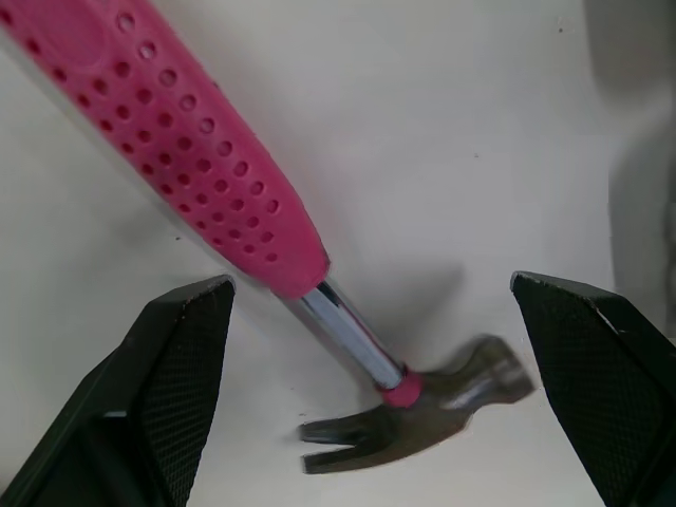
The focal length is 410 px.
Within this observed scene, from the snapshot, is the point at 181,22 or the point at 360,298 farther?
the point at 360,298

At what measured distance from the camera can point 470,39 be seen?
84 millimetres

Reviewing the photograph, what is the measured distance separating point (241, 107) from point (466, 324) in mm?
86

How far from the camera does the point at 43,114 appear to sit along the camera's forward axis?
0.08 m

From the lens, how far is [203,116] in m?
0.07

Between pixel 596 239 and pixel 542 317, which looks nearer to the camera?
pixel 542 317

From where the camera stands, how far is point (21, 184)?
0.08 metres

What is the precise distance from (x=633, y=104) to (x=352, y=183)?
7.0 centimetres

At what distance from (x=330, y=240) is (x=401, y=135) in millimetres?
30

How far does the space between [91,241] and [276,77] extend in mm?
54

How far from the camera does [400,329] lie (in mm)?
118

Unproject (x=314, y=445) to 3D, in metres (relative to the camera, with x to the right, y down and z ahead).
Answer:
(-0.008, 0.061, 0.132)

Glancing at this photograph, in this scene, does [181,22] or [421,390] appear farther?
[421,390]

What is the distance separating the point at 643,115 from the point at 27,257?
0.15 m

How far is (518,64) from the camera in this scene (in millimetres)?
88

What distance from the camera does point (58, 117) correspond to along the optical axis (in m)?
0.08

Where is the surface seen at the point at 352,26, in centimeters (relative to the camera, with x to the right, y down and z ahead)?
(0.3, -4.5, 8.0)

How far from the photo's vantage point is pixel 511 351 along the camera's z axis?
0.13m

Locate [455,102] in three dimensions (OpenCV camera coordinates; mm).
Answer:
(26, -34, 90)

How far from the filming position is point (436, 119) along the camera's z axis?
0.09 metres
